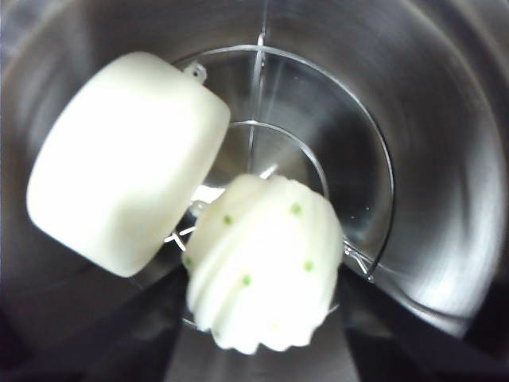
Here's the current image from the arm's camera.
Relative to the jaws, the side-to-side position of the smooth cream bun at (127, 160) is 1.3 in left.
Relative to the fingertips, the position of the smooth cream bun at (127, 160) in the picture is higher.
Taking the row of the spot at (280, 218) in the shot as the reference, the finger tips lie below it.
